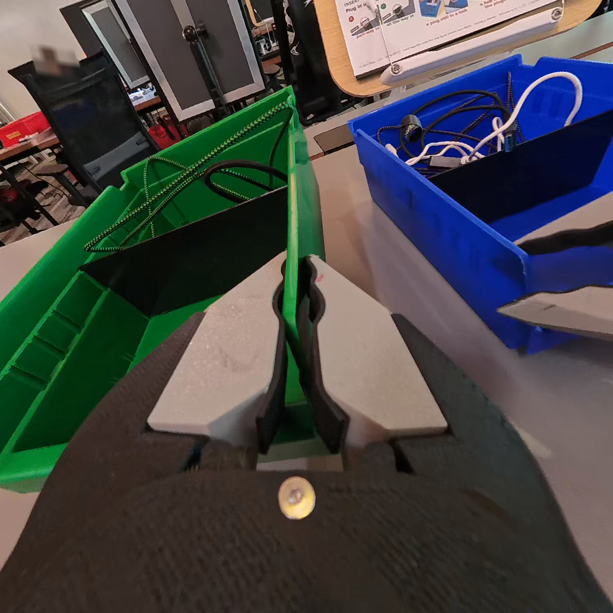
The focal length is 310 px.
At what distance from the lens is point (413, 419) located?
6.9cm

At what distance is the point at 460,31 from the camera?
1.185ft

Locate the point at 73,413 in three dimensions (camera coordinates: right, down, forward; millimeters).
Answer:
(-156, 70, 209)

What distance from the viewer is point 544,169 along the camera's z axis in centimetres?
28.2

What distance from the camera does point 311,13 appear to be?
4.466ft

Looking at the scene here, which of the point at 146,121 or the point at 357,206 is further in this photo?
the point at 146,121

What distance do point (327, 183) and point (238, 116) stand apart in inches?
8.41

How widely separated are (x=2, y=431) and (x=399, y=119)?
449 mm

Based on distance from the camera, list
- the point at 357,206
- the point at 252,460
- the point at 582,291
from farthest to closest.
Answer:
1. the point at 357,206
2. the point at 582,291
3. the point at 252,460

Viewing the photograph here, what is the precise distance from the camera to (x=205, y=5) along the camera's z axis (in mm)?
602

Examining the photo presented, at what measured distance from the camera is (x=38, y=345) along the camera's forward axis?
20.2 cm

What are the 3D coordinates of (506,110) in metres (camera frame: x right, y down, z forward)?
(0.217, -0.213, 0.323)

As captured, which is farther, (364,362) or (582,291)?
(582,291)

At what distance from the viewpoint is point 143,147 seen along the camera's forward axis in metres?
1.715

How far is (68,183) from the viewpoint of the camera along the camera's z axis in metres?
1.541

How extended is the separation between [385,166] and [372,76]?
0.199 metres

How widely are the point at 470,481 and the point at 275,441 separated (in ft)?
0.285

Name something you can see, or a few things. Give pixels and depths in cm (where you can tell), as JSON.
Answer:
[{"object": "black divider", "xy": [191, 261], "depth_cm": 24.6}, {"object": "plain black cable", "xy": [246, 164]}, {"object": "green-and-black braided cable", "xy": [155, 201]}]
